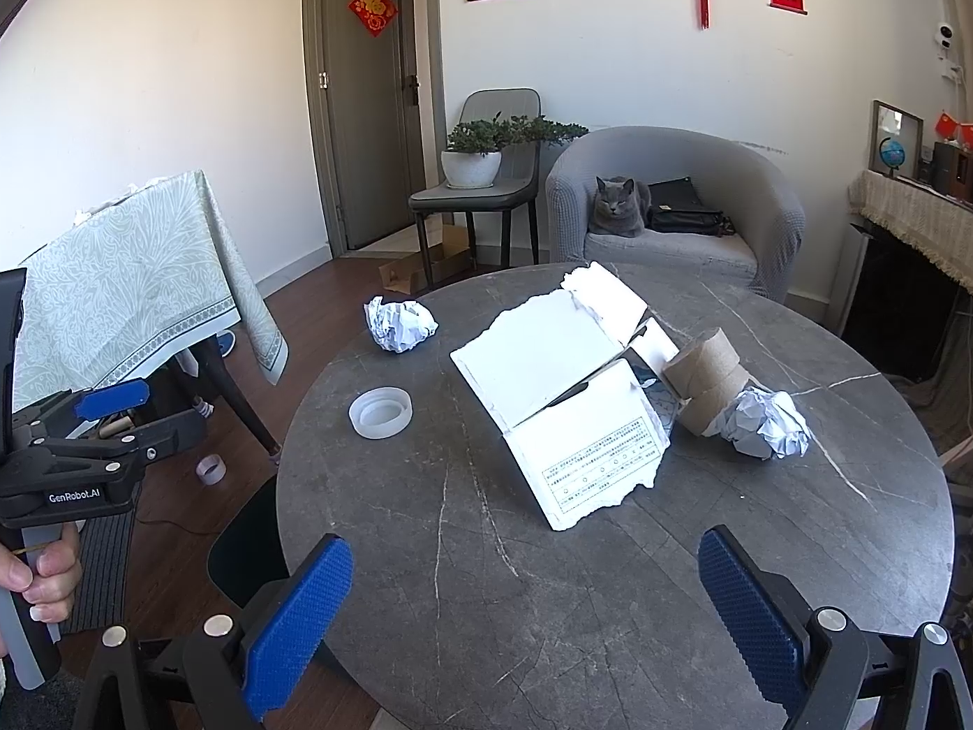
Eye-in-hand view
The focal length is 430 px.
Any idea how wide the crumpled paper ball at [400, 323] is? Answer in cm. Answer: 4.6
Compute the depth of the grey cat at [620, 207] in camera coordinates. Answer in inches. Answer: 40.1
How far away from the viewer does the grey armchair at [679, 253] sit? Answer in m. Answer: 1.035
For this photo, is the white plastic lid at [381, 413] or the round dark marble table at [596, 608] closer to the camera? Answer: round dark marble table
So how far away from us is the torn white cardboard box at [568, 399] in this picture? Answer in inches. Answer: 8.4
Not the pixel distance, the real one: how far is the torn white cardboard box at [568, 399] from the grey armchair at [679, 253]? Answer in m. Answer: 0.997
